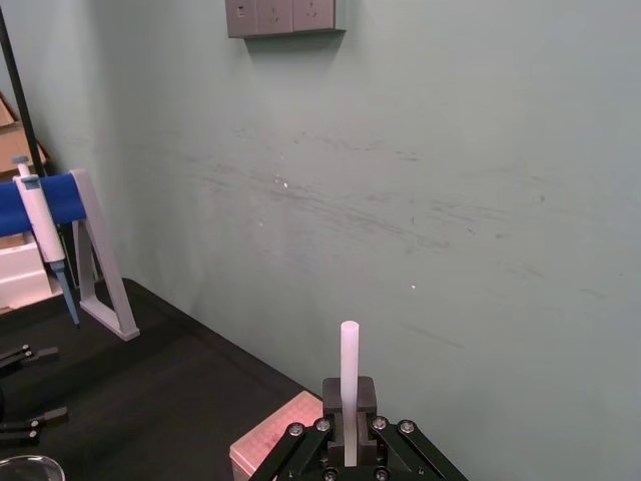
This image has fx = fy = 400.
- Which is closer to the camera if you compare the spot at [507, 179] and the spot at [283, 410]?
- the spot at [283, 410]
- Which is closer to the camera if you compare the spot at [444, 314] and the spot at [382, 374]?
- the spot at [444, 314]
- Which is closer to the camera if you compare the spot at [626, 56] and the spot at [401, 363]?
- the spot at [626, 56]
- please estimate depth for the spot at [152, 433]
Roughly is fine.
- roughly 49 cm
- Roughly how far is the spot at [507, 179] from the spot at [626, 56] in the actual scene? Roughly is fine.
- roughly 19 cm
